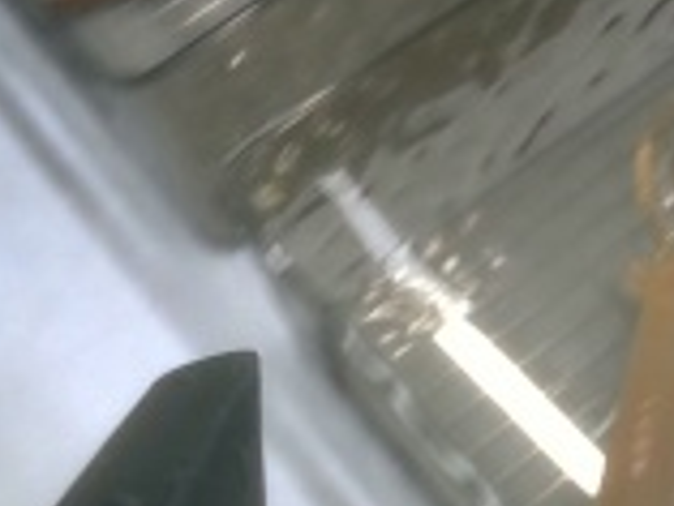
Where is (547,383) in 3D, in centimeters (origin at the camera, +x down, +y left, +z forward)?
(3.5, -5.6, 24.1)

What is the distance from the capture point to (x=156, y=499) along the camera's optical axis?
0.072m

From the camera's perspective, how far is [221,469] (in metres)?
0.082

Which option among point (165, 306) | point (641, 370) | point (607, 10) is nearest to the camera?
point (641, 370)

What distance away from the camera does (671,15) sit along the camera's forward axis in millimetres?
273

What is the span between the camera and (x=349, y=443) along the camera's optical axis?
243 millimetres

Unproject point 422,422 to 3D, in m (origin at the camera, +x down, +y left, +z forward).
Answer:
(0.045, -0.023, 0.241)

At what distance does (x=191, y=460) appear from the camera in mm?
77

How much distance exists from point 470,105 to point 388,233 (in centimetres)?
4.2

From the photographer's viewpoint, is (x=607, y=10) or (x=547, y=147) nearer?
(x=607, y=10)

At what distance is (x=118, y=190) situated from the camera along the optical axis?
296 millimetres

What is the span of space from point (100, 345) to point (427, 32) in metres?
0.130

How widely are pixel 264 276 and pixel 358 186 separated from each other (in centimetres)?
5.3

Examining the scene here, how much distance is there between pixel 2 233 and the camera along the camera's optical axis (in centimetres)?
29.5

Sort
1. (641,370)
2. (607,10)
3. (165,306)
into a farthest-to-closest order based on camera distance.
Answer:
(165,306) → (607,10) → (641,370)

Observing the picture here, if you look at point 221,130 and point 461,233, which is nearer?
point 221,130

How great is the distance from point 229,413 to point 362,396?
0.163 metres

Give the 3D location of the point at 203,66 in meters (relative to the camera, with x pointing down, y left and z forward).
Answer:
(-0.041, 0.029, 0.217)

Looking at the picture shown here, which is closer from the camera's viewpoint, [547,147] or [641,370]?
[641,370]

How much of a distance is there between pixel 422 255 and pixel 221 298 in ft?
0.193

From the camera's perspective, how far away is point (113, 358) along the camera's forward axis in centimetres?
26.8

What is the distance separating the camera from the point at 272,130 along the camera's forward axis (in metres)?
0.200

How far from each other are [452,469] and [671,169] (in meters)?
0.107
